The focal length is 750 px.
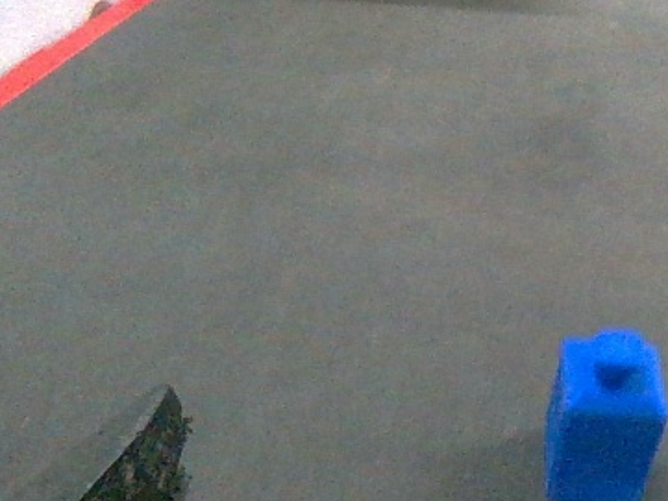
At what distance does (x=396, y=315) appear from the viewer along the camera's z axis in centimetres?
47.9

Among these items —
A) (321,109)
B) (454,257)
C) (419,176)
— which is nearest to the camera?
(454,257)

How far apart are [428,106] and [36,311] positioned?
416 mm

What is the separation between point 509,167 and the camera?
2.098ft

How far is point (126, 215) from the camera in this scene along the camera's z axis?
59.6 centimetres

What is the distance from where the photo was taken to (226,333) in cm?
47.6

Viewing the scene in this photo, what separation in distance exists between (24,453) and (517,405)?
25.8 cm

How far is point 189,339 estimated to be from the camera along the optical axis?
473 millimetres

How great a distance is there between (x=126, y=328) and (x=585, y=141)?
1.431ft

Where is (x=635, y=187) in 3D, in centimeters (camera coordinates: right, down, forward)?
(25.3, -5.3, 60.2)

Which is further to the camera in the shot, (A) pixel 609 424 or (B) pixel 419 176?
(B) pixel 419 176

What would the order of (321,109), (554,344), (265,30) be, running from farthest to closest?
(265,30) > (321,109) > (554,344)

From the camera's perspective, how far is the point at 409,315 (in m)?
0.479

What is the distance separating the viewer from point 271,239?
22.04 inches

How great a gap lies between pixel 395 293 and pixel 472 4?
656mm

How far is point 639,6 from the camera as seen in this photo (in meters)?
1.023

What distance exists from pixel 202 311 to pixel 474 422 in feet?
0.629

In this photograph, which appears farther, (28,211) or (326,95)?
(326,95)

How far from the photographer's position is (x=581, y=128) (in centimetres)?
70.2

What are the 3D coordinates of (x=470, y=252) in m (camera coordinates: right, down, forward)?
(0.099, 0.002, 0.534)

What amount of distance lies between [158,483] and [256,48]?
33.09 inches

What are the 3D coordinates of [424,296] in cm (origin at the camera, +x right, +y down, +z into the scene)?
(6.1, 3.1, 49.5)

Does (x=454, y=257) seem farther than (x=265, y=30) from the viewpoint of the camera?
No
